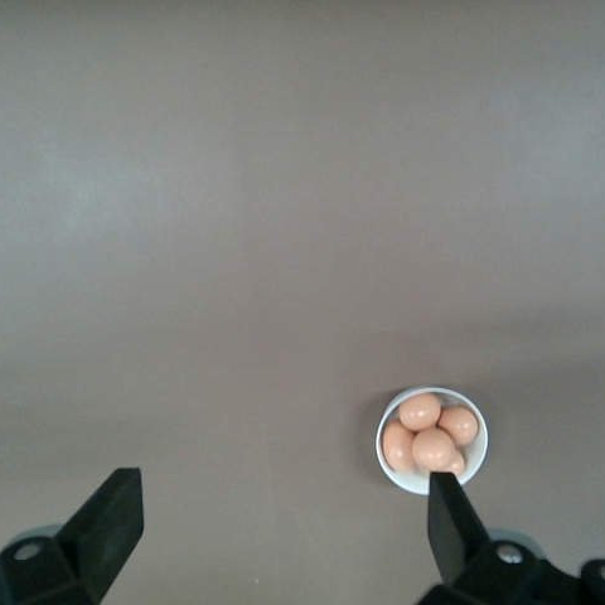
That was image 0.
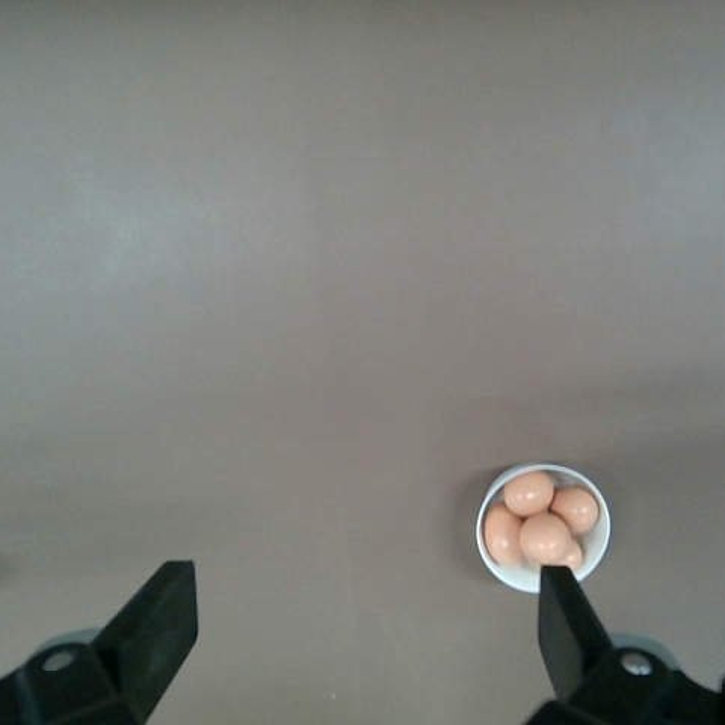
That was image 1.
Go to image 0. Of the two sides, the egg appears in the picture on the right.
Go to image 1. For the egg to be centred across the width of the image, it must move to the left.
